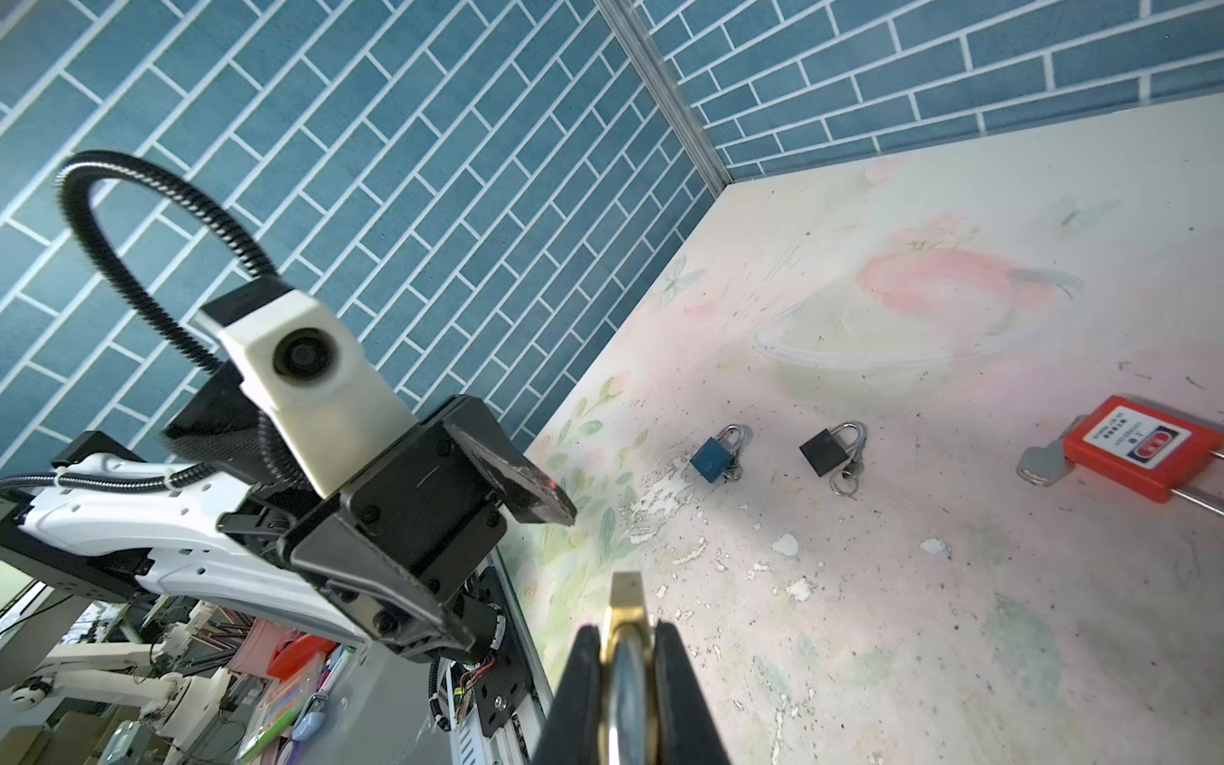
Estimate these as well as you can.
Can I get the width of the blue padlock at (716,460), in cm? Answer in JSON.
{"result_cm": 5.6}
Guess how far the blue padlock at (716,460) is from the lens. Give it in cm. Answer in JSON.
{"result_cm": 43.9}
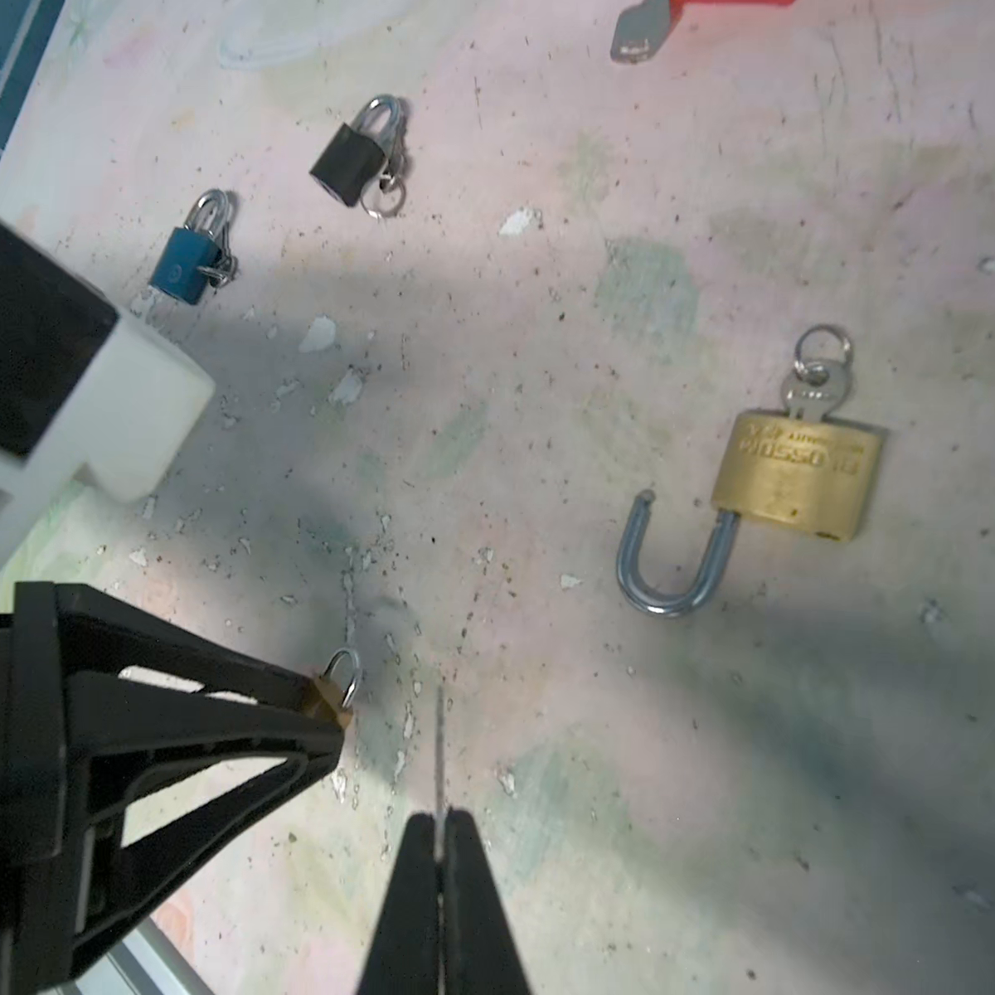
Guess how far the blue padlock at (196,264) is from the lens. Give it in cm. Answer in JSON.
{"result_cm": 30.7}
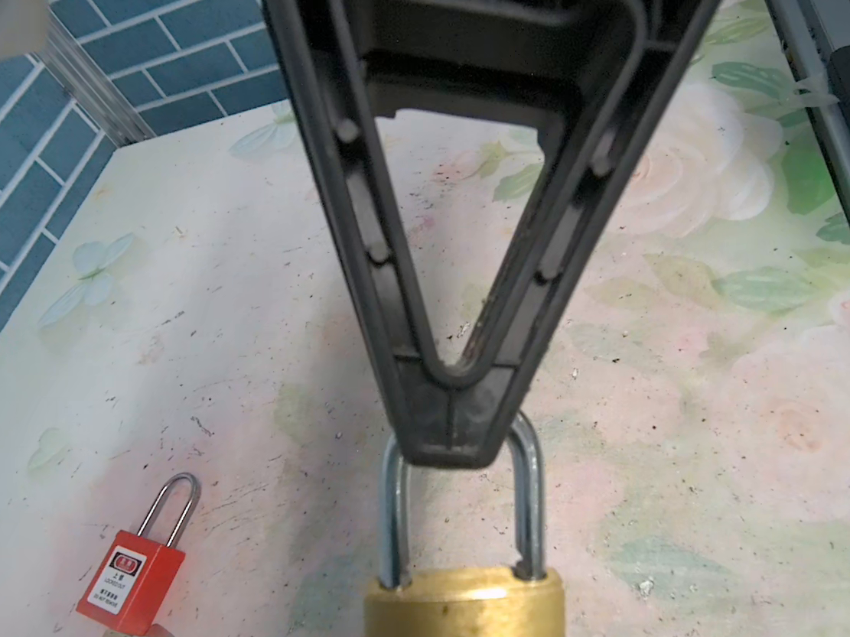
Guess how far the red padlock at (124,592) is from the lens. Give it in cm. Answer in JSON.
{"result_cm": 28.8}
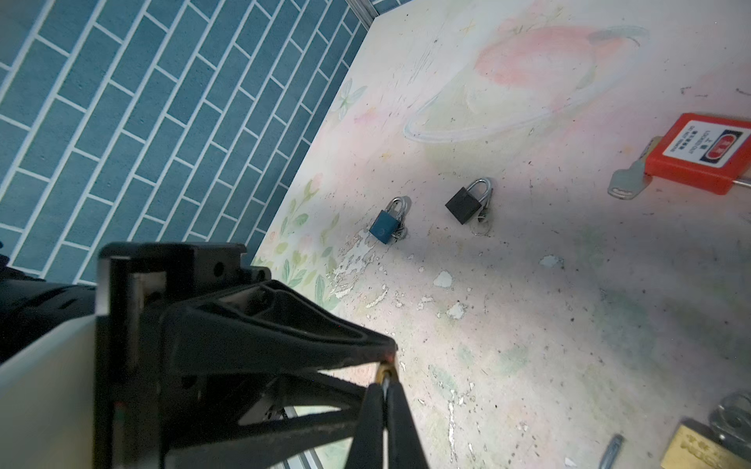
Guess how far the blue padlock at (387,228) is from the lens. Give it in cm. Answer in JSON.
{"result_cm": 35.4}
